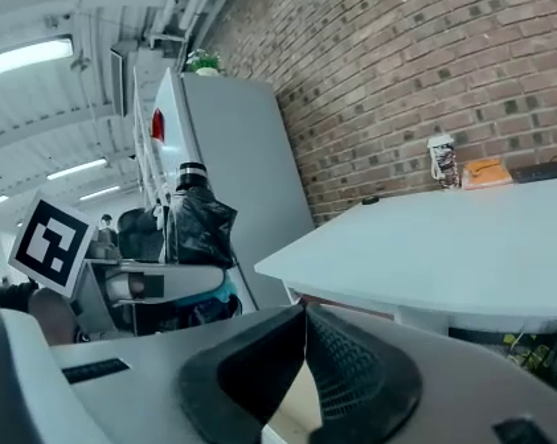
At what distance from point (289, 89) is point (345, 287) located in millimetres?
1047

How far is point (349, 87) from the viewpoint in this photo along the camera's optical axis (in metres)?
0.70

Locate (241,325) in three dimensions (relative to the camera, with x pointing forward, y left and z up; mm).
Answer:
(85, 17, -46)

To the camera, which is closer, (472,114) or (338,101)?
(472,114)

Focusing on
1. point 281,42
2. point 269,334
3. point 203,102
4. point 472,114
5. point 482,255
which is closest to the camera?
point 269,334

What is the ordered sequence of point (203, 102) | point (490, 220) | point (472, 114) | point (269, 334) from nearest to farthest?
point (269, 334)
point (490, 220)
point (472, 114)
point (203, 102)

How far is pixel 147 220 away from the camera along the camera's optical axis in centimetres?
132.1

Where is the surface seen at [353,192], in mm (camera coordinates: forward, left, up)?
(881, -351, 138)

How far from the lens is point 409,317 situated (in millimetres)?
307

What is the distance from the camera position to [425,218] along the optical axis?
40.4 cm

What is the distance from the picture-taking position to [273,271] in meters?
0.44

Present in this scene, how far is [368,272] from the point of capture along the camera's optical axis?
0.972ft

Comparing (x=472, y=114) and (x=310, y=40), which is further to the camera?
(x=310, y=40)

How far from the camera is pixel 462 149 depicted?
18.78 inches

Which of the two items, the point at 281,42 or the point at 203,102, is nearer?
the point at 203,102

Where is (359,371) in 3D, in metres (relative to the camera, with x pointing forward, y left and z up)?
(0.064, -0.029, -0.058)

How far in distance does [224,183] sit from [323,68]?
68.8cm

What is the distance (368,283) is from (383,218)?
323mm

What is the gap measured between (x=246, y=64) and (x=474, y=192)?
56.62 inches

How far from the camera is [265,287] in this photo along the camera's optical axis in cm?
85.9

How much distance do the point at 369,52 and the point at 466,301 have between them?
878 millimetres

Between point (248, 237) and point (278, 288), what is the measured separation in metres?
0.28

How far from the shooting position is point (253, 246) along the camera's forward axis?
839 mm
